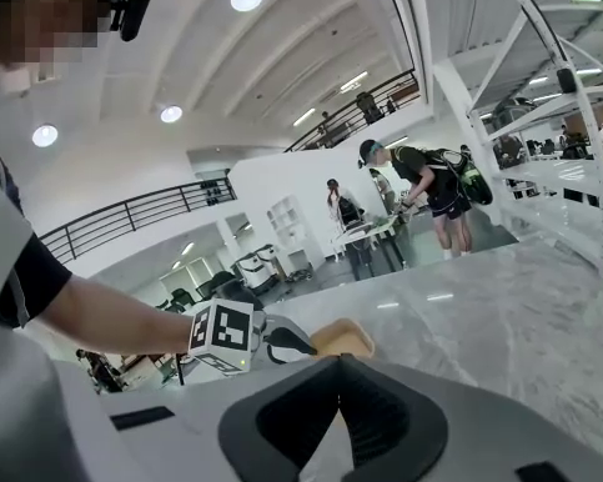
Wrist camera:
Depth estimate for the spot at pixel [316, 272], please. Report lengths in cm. 406 centimeters
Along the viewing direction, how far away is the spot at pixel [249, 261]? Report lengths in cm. 479 centimeters
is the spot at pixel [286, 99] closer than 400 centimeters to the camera no
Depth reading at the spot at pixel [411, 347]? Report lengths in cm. 26 centimeters
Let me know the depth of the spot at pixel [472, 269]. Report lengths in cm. 35 centimeters
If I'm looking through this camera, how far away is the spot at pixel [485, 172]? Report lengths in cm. 167 centimeters
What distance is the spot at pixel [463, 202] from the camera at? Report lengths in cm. 121 centimeters
